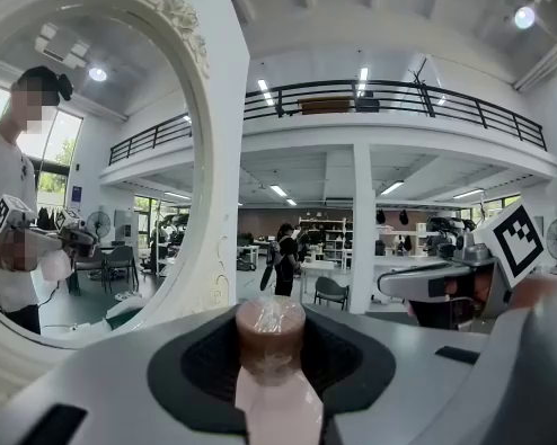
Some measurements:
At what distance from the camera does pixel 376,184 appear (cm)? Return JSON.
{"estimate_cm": 403.9}
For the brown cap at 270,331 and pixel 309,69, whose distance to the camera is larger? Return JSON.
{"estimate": "pixel 309,69"}
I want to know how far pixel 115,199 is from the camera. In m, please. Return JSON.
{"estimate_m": 3.507}
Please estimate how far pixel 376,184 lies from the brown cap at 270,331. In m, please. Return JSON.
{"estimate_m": 4.797}
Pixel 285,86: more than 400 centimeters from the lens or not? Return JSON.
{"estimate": false}
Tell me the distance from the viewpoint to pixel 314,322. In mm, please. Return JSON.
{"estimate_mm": 86}
